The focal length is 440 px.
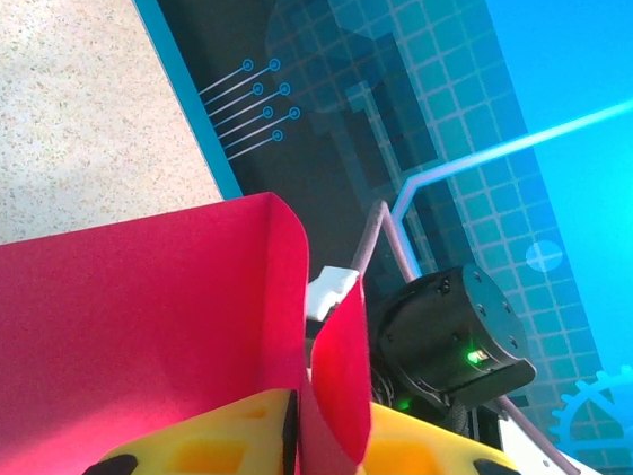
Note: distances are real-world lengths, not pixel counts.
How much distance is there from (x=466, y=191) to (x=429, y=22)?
221 mm

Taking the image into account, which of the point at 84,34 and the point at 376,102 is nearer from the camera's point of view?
the point at 84,34

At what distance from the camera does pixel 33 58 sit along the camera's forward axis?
0.431 metres

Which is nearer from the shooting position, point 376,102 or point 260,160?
point 376,102

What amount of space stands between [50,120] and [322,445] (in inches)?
18.64

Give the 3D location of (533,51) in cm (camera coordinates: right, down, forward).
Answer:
(25.4, -21.8, 52.8)

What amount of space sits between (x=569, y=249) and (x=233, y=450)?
2.017 feet

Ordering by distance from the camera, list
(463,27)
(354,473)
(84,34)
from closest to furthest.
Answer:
(354,473) → (84,34) → (463,27)

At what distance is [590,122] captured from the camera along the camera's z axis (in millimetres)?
526

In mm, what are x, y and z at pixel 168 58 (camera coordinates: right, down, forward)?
(-219, -266, 646)

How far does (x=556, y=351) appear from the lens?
0.624 meters

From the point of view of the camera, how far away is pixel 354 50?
601 millimetres

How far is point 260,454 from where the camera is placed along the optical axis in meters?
0.062

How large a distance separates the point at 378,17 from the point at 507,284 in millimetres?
401

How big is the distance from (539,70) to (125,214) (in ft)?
1.665

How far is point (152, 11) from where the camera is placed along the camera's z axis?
646 mm

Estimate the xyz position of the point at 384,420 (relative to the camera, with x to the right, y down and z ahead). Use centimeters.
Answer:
(1.1, 3.1, 7.3)

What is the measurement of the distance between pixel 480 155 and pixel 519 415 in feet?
1.218

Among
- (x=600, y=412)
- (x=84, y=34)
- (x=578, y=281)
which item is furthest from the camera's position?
(x=600, y=412)

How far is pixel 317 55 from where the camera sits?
621 millimetres

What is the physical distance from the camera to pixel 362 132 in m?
0.630

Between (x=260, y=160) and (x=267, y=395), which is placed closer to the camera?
(x=267, y=395)

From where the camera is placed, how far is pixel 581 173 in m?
0.547
